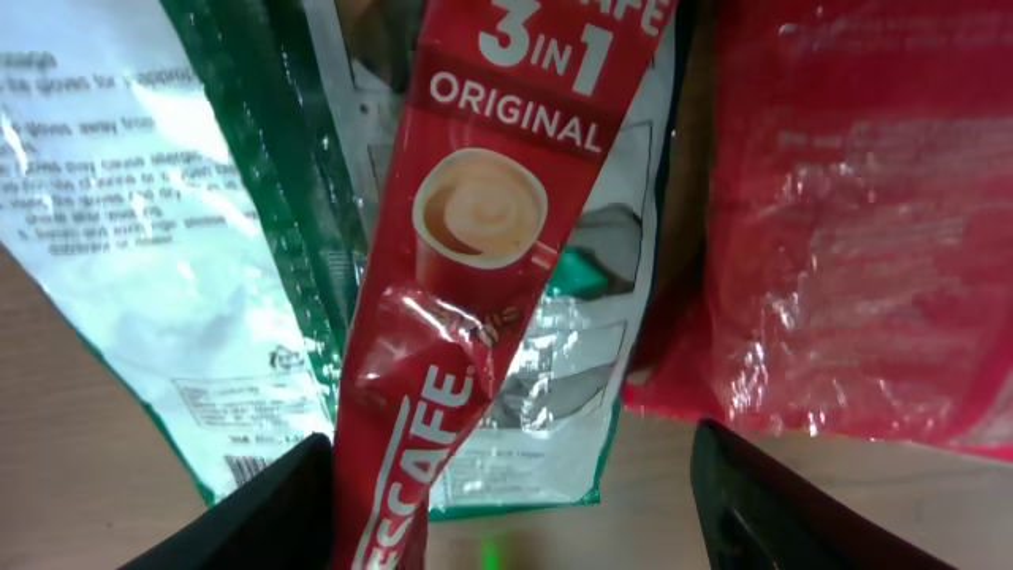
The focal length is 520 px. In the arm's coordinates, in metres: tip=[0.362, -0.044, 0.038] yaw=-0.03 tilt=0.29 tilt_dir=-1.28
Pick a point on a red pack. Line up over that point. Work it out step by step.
Red pack: at (529, 65)
Where the gripper would land: (488, 341)
Error right in the picture: about 0.005 m
Error up in the picture: about 0.067 m
Picture right, in the arm's axes = (cos(yaw), sin(yaw)) = (cos(-0.03), sin(-0.03)) = (1.000, -0.030)
Picture up, in the arm's axes = (-sin(yaw), cos(yaw)) = (0.030, 1.000)
Move = error right * picture right + error up * picture up = 0.005 * (1.000, -0.030) + 0.067 * (0.030, 1.000) = (0.007, 0.067) m
Goal = tip + move = (0.362, -0.044) + (0.007, 0.067) = (0.369, 0.023) m
Distance to move = sqrt(0.007^2 + 0.067^2) = 0.067 m
Lined up before the move (within 0.02 m)? 0.067 >= 0.02, so no
